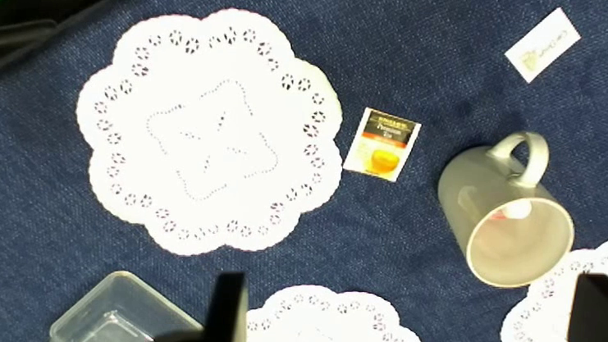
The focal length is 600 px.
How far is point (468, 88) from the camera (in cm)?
55.8
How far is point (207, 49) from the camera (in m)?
0.526
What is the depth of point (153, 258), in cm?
63.6
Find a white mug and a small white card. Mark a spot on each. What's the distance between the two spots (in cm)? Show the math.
White mug: at (523, 236), depth ≈ 56.4 cm
Small white card: at (553, 35), depth ≈ 53.7 cm
Gap in the image plane ≈ 18.1 cm
Depth gap = 56.4 − 53.7 = 2.7 cm
Distance = √(gap in the image plane² + depth gap²) = √(18.1² + 2.7²) = 18.3 cm
